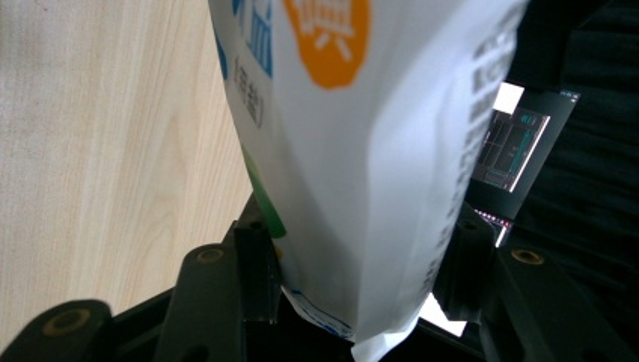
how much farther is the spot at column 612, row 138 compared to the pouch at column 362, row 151 146.4 centimetres.
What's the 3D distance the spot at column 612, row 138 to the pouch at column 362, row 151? 200.9 centimetres.
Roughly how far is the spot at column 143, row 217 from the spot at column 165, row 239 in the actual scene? 3.5 centimetres.
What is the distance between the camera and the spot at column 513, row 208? 143.5 centimetres.
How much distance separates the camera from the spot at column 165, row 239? 25.2 centimetres.
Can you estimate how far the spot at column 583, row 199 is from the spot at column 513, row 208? 50.4 centimetres.
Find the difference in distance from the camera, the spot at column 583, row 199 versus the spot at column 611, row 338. 157.0 centimetres.
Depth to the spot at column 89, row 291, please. 20.6 centimetres.
